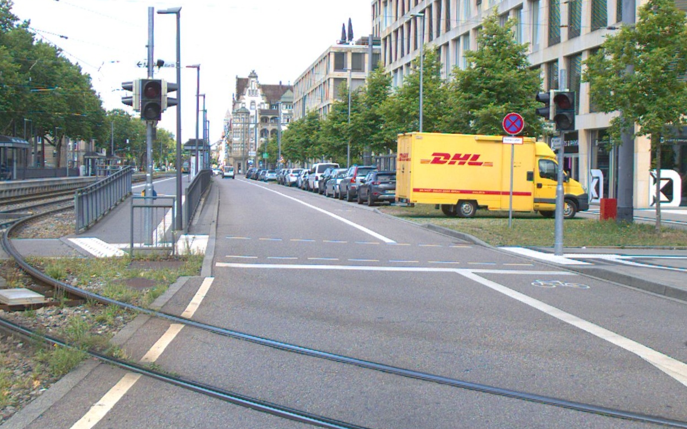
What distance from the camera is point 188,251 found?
14193 mm

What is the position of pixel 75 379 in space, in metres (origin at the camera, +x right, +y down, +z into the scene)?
(-1.79, 1.05, 5.97)

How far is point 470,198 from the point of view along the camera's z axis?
31.2 meters

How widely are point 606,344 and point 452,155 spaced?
930 inches

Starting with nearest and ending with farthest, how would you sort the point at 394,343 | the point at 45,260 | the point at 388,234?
the point at 394,343 < the point at 45,260 < the point at 388,234

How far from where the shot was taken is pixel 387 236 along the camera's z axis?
18613 millimetres

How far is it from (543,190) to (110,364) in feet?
87.9

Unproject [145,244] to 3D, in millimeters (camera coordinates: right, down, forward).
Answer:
(-3321, 479, 14959)

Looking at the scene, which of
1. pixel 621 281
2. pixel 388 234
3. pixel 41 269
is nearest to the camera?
pixel 621 281

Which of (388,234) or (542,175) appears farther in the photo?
(542,175)

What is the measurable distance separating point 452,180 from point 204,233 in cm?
1528

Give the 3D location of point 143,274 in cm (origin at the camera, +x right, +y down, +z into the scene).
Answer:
(-252, 73, 1126)

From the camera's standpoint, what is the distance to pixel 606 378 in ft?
20.6

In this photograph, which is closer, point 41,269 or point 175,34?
point 41,269

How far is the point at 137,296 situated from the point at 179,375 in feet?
12.1

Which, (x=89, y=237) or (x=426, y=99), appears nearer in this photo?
(x=89, y=237)

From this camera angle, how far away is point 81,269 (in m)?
12.7

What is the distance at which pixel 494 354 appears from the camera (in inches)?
277

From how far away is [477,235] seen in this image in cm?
2007

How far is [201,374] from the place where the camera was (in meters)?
6.23

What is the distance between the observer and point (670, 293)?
10.7 meters

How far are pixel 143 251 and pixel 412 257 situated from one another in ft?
14.5

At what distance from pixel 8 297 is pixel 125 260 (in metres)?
2.80
